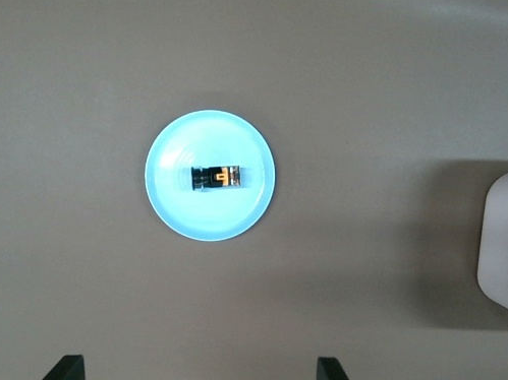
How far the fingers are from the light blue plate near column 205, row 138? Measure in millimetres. 449mm
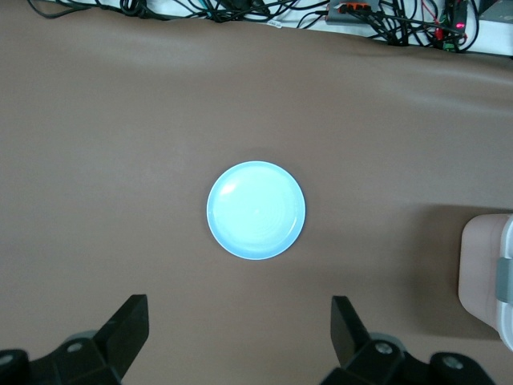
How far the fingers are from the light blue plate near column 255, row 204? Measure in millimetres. 438mm
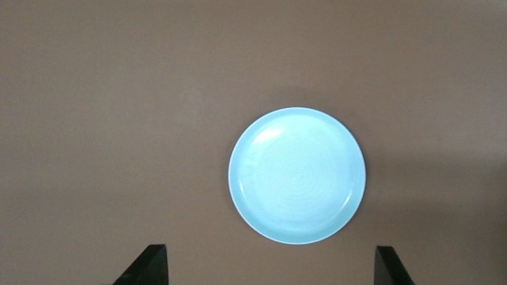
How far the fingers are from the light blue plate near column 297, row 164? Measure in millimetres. 327mm
